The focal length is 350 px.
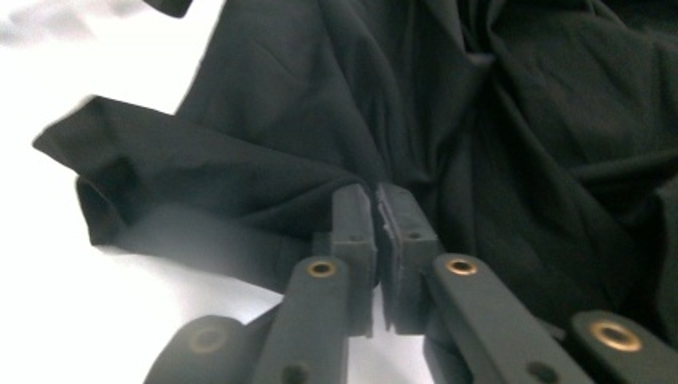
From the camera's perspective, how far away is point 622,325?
5.4 centimetres

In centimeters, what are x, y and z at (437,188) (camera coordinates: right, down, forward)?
(3.4, -0.1, 11.9)

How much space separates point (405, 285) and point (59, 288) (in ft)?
0.465

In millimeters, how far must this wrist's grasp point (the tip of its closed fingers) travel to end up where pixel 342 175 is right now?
23

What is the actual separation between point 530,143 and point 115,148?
154mm

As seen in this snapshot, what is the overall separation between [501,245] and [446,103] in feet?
0.180

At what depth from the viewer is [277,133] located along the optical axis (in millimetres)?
148

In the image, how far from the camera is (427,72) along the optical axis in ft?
0.461

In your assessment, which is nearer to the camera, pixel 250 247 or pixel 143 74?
pixel 250 247

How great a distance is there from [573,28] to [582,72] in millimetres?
21

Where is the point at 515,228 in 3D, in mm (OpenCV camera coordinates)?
(56, 12, 109)

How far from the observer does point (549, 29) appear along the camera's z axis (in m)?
0.143

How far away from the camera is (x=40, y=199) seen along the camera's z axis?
158 mm

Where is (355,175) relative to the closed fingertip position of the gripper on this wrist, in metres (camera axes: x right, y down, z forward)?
(-0.002, -0.013, 0.019)

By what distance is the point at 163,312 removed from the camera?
5.17 inches

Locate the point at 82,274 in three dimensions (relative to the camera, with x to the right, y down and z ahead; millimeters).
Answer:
(-104, 34, 140)

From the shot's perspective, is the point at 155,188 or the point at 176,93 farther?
the point at 176,93

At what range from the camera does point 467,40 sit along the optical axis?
13.8 centimetres

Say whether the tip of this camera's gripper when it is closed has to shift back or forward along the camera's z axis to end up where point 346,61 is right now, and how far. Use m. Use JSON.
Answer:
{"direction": "forward", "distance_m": 0.037}

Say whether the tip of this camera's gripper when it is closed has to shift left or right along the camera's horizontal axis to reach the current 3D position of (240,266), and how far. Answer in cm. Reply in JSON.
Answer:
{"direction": "left", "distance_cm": 4.3}

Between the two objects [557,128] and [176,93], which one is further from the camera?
[176,93]

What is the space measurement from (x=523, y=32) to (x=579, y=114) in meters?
0.040

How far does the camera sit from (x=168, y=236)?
0.424 feet

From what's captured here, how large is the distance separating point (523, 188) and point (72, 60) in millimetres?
244

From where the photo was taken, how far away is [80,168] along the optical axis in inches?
5.23
